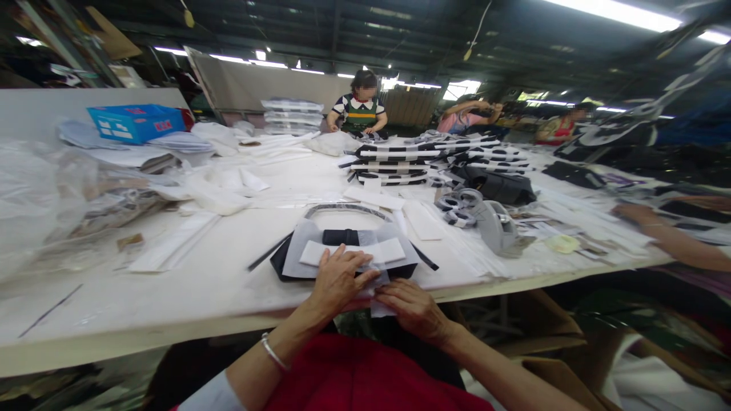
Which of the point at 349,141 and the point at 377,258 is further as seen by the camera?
the point at 349,141

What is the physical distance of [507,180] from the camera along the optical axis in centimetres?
65.0

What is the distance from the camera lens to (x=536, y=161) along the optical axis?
1.151 metres

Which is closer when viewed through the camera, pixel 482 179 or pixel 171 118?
pixel 482 179

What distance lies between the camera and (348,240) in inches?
17.11

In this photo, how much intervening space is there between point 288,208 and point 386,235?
1.083 ft

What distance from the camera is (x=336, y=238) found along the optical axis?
0.439 metres

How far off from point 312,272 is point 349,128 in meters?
1.629

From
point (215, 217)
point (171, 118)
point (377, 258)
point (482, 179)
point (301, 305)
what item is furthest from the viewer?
point (171, 118)

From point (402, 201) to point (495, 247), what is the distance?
12.52 inches

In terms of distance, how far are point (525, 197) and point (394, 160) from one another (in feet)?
1.749

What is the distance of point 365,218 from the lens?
0.534 metres

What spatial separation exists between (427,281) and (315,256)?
26.5 cm

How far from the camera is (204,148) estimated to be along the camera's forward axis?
771 mm

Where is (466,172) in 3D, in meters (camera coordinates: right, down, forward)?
(0.438, -0.144, 0.724)

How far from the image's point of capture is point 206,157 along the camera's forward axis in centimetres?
77.7

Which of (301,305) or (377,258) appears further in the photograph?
(377,258)

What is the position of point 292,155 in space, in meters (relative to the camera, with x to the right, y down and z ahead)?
(-0.394, -0.333, 1.021)

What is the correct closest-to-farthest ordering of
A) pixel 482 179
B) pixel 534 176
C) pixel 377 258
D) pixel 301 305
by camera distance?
pixel 301 305, pixel 377 258, pixel 482 179, pixel 534 176

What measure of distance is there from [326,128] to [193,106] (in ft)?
15.067

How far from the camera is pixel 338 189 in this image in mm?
718

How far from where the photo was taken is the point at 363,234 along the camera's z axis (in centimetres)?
45.5

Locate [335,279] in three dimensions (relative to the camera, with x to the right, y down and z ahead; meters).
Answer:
(-0.042, 0.181, 0.295)
